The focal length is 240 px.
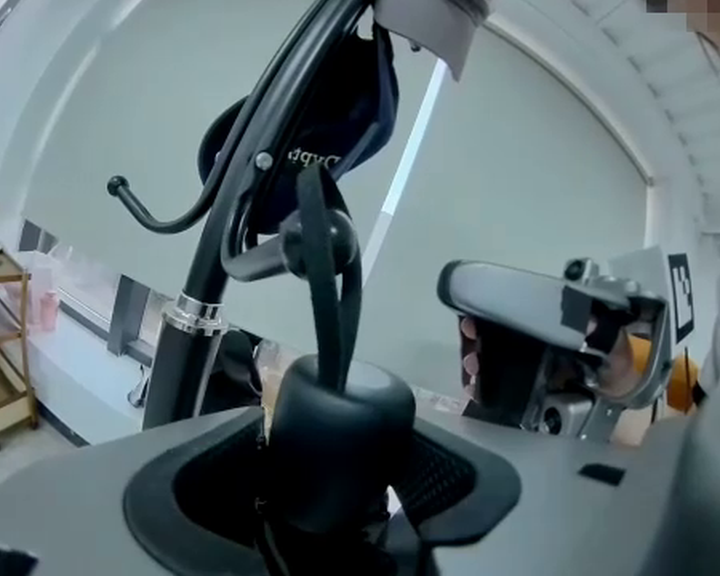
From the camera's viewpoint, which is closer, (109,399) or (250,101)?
(250,101)

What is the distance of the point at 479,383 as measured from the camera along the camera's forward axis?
15.2cm

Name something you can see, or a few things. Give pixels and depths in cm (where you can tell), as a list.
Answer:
- grey curved hook (264,263)
- coat rack (194,327): 15.0 cm

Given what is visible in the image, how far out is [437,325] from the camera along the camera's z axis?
859 millimetres

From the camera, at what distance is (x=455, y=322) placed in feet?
2.86

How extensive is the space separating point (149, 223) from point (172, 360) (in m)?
0.12

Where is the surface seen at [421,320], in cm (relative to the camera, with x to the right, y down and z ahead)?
(21.8, 11.4, 84.6)

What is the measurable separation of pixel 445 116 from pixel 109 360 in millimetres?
1655

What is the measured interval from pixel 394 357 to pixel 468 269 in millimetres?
760

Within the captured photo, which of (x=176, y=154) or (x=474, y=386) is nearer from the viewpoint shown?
(x=474, y=386)

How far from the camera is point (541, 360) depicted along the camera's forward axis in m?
0.14

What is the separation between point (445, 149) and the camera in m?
0.83

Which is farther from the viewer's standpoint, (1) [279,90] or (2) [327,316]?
(1) [279,90]

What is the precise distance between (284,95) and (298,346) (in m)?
0.73

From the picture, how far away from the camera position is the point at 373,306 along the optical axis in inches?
31.94

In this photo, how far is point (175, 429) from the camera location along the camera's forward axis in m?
0.06

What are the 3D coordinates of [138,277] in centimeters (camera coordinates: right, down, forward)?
(-77.7, -4.4, 64.4)

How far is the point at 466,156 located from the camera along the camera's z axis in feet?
2.79
